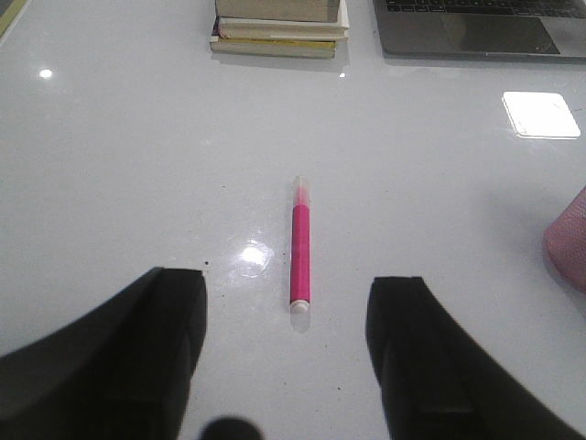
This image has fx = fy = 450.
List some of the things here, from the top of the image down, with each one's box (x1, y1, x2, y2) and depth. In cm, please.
laptop: [373, 0, 586, 60]; 59.2 cm
book: [218, 0, 349, 41]; 54.3 cm
book: [210, 20, 336, 59]; 55.0 cm
pink marker pen: [290, 176, 310, 313]; 37.0 cm

